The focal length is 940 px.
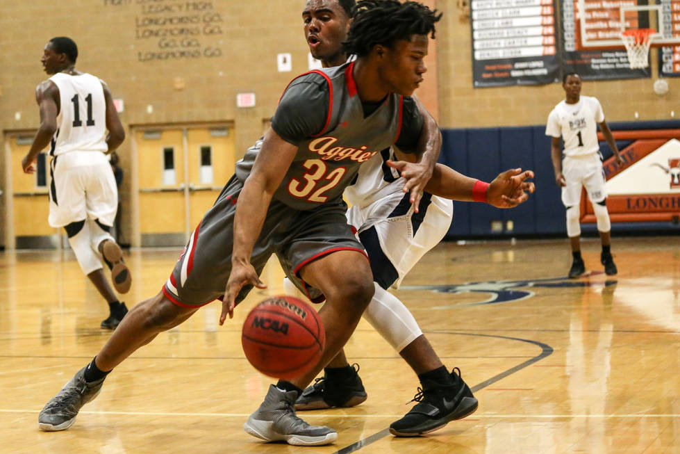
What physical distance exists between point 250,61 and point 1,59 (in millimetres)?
5058

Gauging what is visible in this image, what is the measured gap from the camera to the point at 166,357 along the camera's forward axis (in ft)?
17.2

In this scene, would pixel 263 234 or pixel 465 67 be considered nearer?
pixel 263 234

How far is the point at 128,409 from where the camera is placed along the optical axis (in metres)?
3.87

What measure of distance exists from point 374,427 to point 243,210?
3.21ft

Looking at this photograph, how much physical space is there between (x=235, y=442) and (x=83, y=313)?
4.68 meters

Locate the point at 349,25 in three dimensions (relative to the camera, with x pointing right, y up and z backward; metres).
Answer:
(0.04, 0.81, -3.79)

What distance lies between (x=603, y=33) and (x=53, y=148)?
412 inches

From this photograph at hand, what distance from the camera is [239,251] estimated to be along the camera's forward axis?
9.84 feet

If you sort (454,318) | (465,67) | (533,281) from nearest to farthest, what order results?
(454,318)
(533,281)
(465,67)

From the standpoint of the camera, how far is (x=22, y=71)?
59.3 ft

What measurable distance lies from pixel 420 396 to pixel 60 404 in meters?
1.34

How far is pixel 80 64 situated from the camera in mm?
17609

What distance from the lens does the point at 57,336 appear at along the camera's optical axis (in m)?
6.22

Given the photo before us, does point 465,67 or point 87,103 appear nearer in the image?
point 87,103

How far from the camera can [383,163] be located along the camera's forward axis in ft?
12.9

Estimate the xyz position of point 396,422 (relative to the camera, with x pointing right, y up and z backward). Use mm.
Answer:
(199, -681, -3297)

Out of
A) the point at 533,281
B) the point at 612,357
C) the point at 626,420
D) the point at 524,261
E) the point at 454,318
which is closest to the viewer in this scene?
the point at 626,420

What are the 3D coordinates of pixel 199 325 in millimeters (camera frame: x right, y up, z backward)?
(-993, -698, -6671)

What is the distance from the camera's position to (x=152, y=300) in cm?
344

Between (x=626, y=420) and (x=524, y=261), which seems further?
(x=524, y=261)

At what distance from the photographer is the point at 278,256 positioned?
3.50 meters

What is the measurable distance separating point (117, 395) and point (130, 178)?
13913mm
